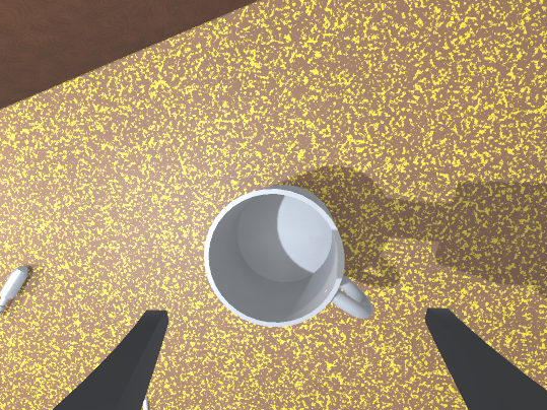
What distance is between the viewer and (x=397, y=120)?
10.24 inches

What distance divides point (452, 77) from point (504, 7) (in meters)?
0.06

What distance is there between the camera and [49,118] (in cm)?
29.6

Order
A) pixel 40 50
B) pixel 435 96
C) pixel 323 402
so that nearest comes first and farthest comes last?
pixel 435 96
pixel 323 402
pixel 40 50

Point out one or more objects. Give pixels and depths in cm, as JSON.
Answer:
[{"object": "plug", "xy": [10, 288], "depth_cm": 30.3}, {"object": "mug", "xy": [279, 259], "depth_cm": 27.7}]

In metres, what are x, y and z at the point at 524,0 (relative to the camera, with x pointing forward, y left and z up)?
(0.242, -0.183, 0.148)

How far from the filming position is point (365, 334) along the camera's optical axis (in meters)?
0.28

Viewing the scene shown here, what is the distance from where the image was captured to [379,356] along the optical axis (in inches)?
10.96

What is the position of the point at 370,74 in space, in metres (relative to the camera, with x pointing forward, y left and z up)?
(0.259, -0.077, 0.102)

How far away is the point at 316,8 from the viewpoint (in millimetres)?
260

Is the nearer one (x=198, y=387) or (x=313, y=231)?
(x=313, y=231)

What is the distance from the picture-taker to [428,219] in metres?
0.26

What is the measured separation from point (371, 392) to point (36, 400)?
335 mm

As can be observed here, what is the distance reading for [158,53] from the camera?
278 millimetres

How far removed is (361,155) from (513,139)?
114mm

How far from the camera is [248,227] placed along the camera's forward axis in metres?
0.28

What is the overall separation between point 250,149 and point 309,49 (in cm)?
9.2
